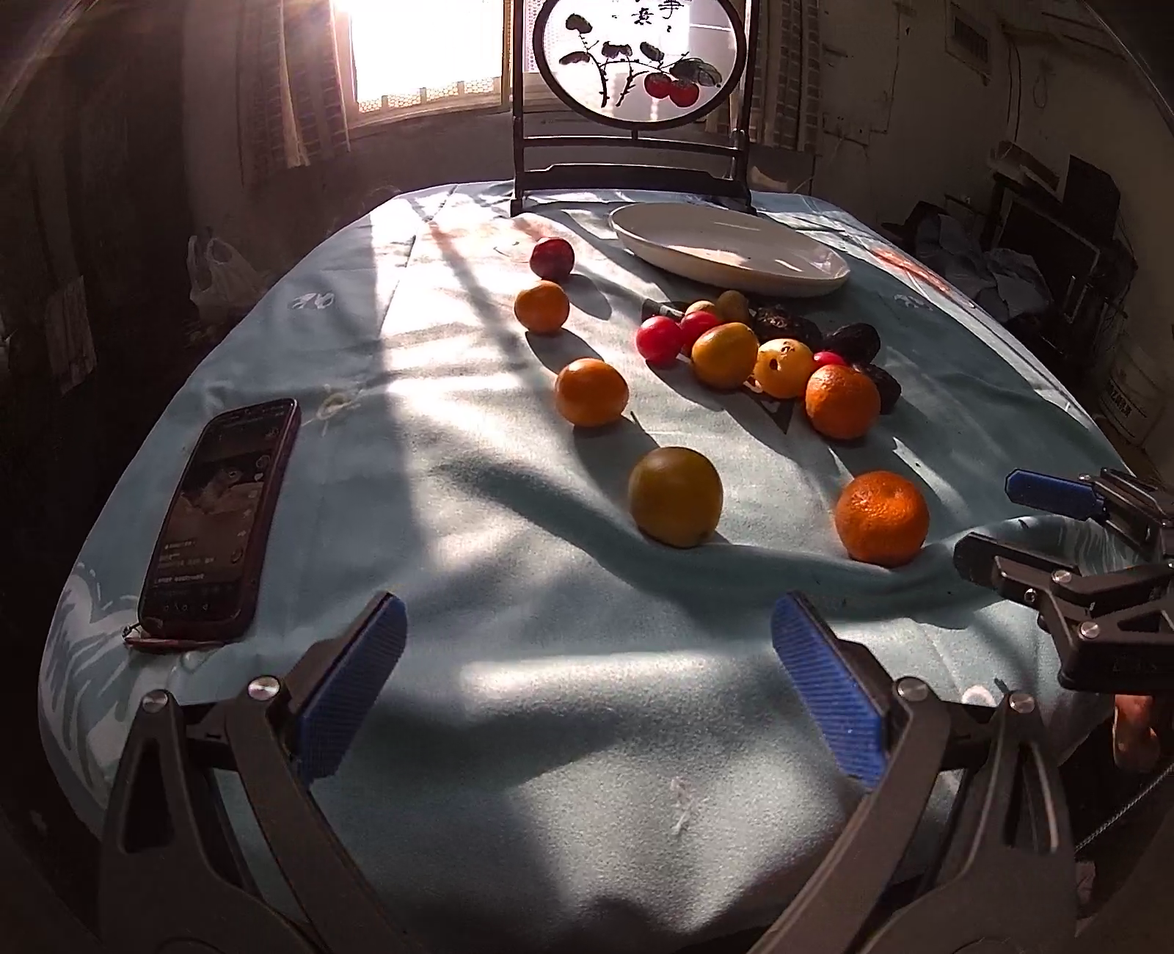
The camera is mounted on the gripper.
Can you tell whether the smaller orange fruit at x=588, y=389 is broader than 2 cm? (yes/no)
Yes.
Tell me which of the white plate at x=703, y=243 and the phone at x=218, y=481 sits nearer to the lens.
phone
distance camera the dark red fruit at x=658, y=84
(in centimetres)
47.3
